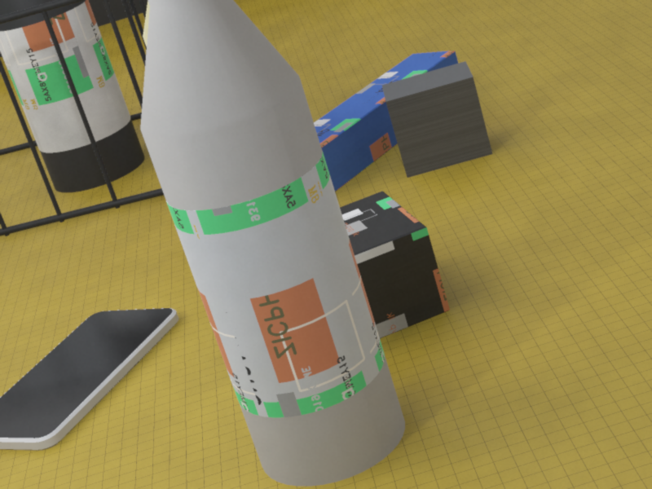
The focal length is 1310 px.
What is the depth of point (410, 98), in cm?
94.9
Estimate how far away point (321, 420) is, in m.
0.616
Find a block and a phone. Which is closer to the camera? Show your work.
Block: pixel (437, 119), depth ≈ 95.6 cm
Phone: pixel (78, 376), depth ≈ 80.1 cm
Comparison: 80.1 < 95.6
Closer to the camera: phone
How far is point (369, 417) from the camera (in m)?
0.626
